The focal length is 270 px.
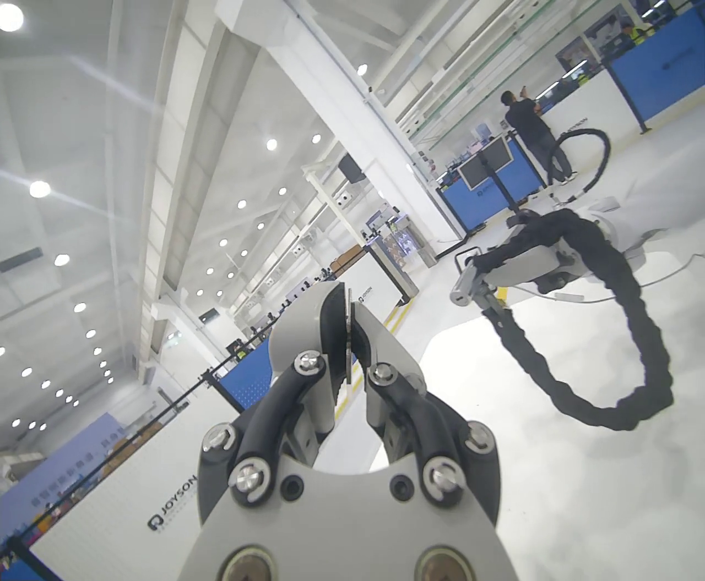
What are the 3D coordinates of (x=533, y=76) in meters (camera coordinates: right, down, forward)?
(3.225, -3.982, 4.239)

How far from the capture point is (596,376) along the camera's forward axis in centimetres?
38.0

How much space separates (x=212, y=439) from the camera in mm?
74

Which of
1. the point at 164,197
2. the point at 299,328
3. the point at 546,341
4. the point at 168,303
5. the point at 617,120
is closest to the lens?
the point at 299,328

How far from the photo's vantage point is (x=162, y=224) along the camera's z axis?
17.740 feet

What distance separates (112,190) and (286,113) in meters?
3.434

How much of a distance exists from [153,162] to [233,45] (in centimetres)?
245.4

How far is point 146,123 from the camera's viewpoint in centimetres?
411.8

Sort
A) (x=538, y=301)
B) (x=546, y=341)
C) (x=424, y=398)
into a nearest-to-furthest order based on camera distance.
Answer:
(x=424, y=398) → (x=546, y=341) → (x=538, y=301)

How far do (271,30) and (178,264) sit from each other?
16.884 feet

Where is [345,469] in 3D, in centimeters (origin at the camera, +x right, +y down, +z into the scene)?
(-2.9, 118.1, 184.4)

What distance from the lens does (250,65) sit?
4118 mm

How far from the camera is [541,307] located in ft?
2.017

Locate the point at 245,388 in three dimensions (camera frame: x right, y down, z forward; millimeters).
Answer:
(-929, 774, 2349)

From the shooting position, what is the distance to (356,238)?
17.358 ft

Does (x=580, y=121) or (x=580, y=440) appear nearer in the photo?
(x=580, y=440)

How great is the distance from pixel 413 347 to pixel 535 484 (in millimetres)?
2345

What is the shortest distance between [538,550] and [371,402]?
0.346m

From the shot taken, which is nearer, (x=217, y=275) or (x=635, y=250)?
(x=635, y=250)

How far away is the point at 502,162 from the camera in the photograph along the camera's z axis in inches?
84.99

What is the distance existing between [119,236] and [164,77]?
124.24 inches

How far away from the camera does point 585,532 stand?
23.8cm

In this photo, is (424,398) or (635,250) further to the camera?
(635,250)
